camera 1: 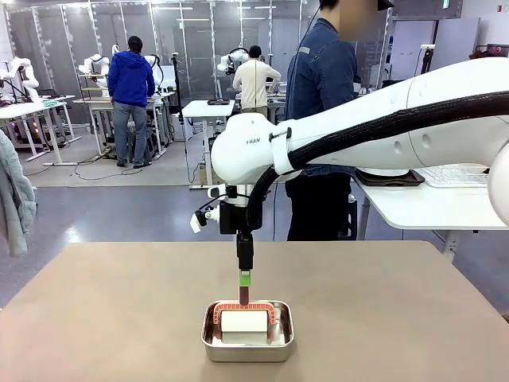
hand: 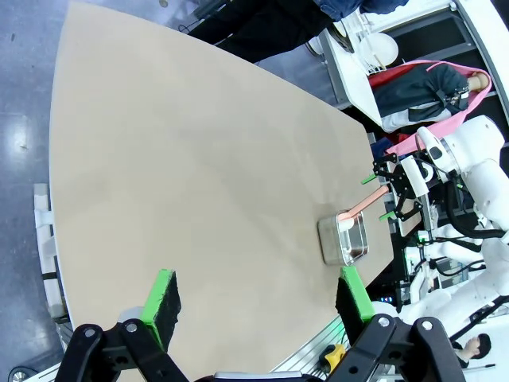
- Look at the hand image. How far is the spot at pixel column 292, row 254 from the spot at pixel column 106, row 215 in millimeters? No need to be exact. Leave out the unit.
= 357
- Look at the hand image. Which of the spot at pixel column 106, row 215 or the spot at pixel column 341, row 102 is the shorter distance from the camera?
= spot at pixel column 106, row 215
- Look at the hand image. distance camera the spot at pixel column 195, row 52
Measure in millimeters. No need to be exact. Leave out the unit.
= 461
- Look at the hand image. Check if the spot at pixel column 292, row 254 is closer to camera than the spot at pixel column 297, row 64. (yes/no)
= Yes.
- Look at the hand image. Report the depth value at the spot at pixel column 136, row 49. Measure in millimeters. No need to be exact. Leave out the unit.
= 364
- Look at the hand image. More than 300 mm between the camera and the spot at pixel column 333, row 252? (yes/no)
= Yes.
